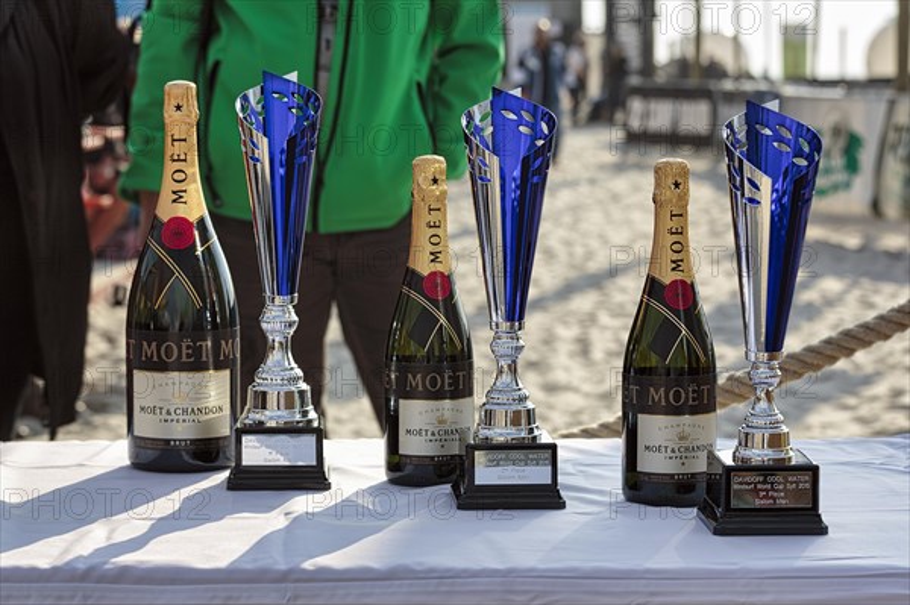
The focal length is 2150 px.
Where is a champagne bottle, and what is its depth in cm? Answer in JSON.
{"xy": [181, 319], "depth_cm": 209.9}
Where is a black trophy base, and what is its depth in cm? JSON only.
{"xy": [762, 498], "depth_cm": 192.7}
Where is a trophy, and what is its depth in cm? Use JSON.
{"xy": [765, 299], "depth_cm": 190.7}
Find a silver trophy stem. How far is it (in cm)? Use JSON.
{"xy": [279, 372], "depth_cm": 205.1}
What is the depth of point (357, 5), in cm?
291.1
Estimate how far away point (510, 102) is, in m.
1.919
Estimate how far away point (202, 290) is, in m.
2.123
